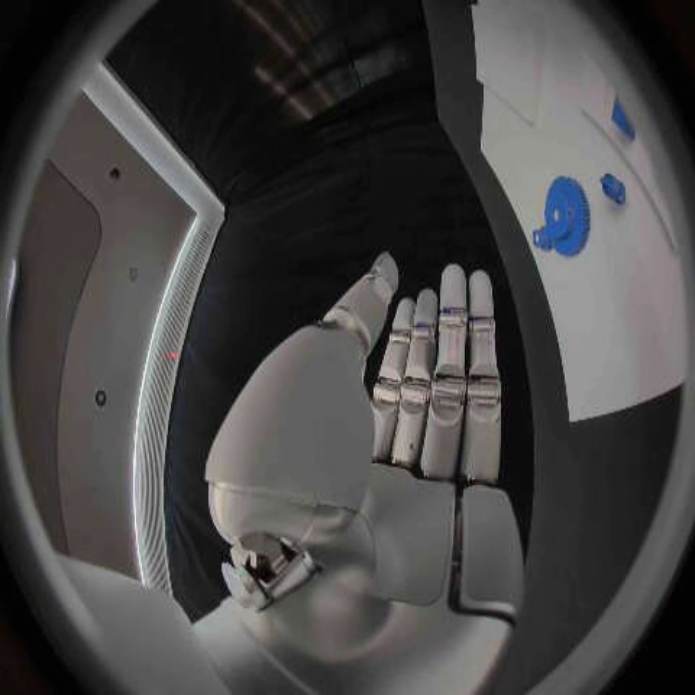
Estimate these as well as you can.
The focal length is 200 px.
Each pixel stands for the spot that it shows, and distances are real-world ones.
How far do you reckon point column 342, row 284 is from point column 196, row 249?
143.1 cm.
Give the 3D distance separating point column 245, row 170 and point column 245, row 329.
125.7 cm.
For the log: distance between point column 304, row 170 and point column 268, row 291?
83.1 cm.
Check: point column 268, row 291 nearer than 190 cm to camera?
Yes.
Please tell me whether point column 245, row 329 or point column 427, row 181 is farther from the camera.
Point column 245, row 329.
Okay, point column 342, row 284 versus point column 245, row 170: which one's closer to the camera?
Point column 342, row 284.
